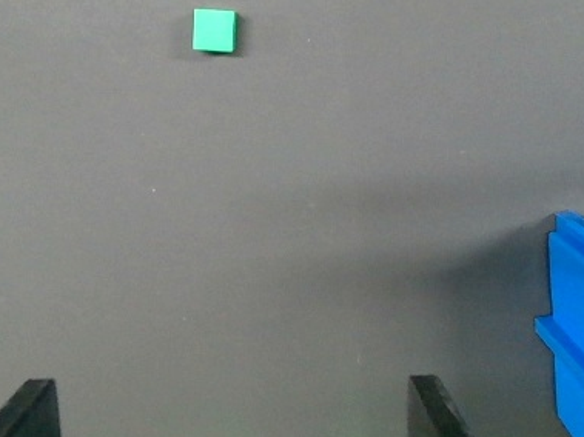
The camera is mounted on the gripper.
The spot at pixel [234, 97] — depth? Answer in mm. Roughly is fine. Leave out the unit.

569

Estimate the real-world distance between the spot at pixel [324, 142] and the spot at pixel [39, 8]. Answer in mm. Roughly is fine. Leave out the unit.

297

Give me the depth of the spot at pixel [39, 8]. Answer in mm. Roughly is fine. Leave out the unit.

539

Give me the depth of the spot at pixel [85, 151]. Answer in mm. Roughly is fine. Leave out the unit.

580

